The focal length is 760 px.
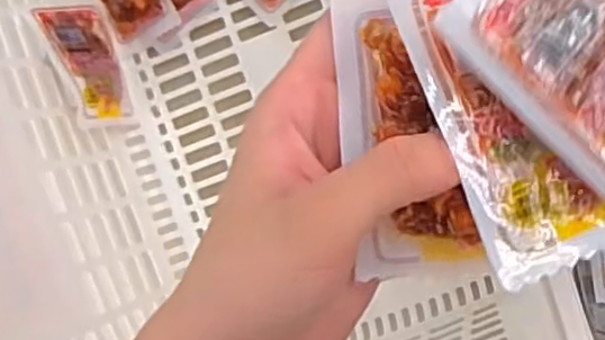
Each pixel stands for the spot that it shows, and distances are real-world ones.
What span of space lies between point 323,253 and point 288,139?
42 mm

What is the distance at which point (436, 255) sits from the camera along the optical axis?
242 millimetres

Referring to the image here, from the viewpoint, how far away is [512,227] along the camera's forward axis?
0.209m

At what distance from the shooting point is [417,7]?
20.4 centimetres

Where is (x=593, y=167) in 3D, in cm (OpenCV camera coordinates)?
(7.9, -0.1, 19.6)

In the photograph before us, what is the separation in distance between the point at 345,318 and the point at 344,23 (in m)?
0.097

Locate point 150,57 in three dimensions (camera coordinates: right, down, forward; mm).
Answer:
(-104, -79, 552)

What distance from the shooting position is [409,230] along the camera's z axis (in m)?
0.234

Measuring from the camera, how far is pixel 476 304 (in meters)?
0.489

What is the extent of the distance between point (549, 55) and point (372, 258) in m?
0.089

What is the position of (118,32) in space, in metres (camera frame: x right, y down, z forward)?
(-0.126, -0.097, 0.555)

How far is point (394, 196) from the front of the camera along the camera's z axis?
203 mm

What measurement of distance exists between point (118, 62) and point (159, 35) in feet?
0.123

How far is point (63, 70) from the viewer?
0.507 meters

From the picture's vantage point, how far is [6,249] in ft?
1.460

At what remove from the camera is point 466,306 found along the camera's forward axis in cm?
49.6
